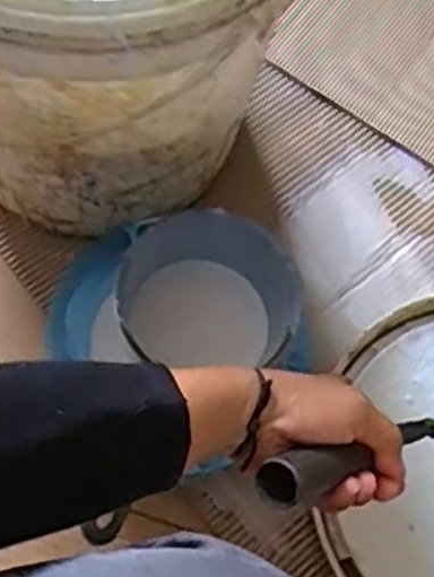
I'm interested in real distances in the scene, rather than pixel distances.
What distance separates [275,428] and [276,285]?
0.205m

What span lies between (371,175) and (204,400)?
1.365 ft

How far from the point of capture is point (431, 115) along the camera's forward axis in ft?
2.674

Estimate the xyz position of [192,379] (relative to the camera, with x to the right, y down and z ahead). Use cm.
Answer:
(-1.3, 4.8, 44.4)

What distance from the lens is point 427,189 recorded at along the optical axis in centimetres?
79.3

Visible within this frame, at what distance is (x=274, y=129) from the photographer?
785 millimetres

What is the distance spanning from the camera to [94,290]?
0.704m

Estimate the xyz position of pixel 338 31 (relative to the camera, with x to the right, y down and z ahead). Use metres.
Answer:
(0.118, -0.252, 0.818)

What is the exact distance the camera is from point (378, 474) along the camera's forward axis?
19.52 inches

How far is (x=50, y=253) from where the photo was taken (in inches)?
29.58

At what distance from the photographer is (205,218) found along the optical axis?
2.152ft

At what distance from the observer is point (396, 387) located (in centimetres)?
72.3

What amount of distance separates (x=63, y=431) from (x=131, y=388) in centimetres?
4.8

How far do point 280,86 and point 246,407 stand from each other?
428 mm

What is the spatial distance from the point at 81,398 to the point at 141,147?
25.7 cm

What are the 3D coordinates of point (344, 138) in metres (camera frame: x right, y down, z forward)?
(0.120, -0.143, 0.800)

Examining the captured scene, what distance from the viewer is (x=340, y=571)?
674mm
